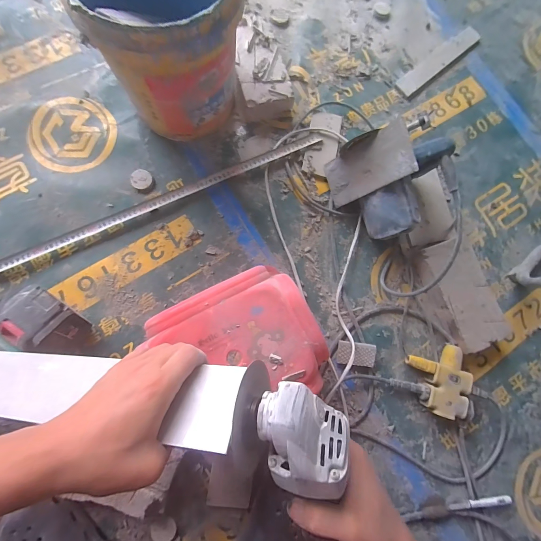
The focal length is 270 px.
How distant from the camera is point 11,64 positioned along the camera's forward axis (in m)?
0.56

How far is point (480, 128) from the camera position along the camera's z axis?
63.3 centimetres

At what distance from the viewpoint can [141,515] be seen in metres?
0.42

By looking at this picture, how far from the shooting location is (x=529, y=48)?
2.221ft

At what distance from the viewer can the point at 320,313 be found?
0.54 m

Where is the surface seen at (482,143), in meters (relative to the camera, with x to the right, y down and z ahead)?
(0.488, -0.293, 0.630)

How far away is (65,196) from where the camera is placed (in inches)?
20.78

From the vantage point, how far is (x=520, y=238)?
0.61 meters

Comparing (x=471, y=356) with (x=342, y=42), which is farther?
(x=342, y=42)

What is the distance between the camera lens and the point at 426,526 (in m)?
0.51

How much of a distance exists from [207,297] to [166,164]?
0.34m

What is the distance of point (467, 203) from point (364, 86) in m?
0.35

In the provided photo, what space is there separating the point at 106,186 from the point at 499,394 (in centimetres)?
89.1

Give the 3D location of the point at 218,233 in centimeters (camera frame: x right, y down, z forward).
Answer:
(-10.4, -7.5, 54.9)

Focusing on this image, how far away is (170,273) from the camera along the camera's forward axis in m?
0.53

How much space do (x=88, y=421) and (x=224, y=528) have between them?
1.424 ft

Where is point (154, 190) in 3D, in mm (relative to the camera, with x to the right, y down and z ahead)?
(-231, -161, 549)

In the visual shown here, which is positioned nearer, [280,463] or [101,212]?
[280,463]

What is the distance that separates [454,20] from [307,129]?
0.50 metres

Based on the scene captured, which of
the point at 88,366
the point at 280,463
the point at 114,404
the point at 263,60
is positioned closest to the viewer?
the point at 114,404

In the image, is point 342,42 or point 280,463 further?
point 342,42

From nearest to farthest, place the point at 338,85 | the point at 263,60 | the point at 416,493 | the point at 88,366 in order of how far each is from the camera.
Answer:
the point at 88,366 < the point at 416,493 < the point at 263,60 < the point at 338,85

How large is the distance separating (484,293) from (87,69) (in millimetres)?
936
